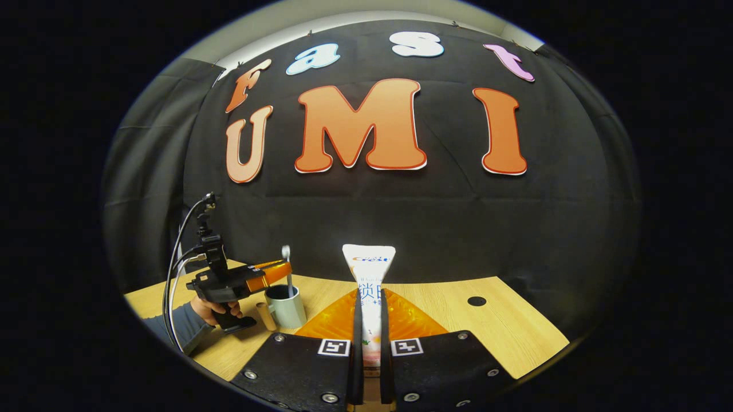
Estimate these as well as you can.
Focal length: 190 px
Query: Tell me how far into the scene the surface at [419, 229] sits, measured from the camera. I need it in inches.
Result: 18.0 inches from the camera.
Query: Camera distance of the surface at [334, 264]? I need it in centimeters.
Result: Approximately 53.2 centimeters.
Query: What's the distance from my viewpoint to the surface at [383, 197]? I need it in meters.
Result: Somewhere near 0.457 meters.
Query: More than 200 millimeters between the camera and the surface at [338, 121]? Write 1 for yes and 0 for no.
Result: 1
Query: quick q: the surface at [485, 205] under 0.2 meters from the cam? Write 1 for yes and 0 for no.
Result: 0
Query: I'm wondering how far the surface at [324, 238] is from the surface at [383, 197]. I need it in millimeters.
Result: I get 219 millimeters.
